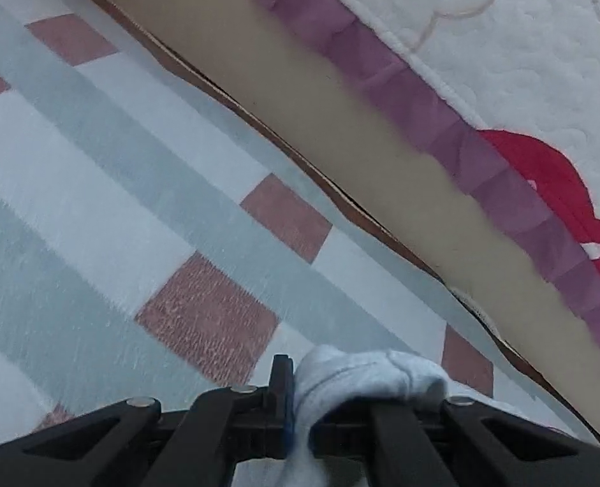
> From the camera's point of view, how much farther is the purple frill at 417,92 than the garment at 357,375? (Unit: millimetres) A rough figure will do.
277mm
> From the camera's point of view, how much farther is point 160,246 than point 4,400? (Unit: millimetres) A rough figure will do.
112mm
> From the camera's point of view, how much farther is point 255,285 than point 85,310? (Unit: millimetres) A rough figure will do.
86mm
> From the camera's point of view, how much farther is point 138,24 than point 360,371? (Unit: millimetres) A rough figure will do.
332mm
> Estimate the distance between the camera and point 342,125. (Unit: millimetres) A rough figure will do.
425mm
